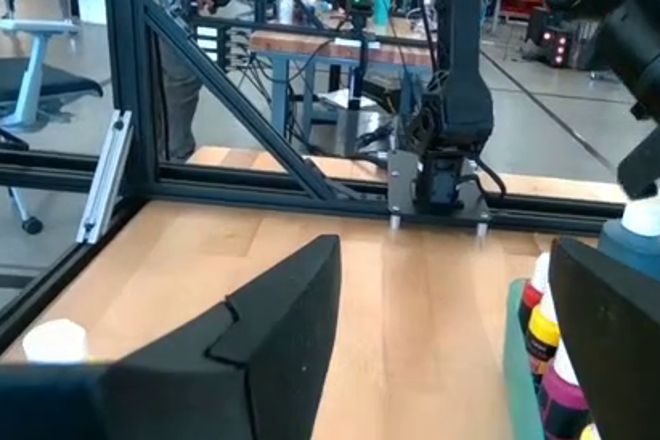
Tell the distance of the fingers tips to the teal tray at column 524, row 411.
27.7 cm
